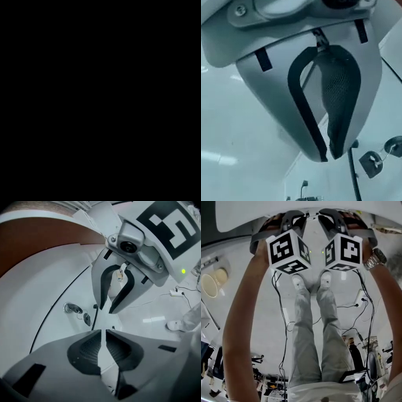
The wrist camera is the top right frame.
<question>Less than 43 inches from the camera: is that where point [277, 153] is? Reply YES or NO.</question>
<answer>YES</answer>
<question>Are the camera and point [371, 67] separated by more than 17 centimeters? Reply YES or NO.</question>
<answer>NO</answer>
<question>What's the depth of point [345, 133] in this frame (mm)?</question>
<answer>116 millimeters from the camera.</answer>
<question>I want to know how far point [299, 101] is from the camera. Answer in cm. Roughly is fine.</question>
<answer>Depth: 11 centimeters.</answer>
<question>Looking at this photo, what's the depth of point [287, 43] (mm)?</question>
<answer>Its depth is about 106 millimeters.</answer>
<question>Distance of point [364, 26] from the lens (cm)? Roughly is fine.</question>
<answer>Roughly 11 centimeters.</answer>
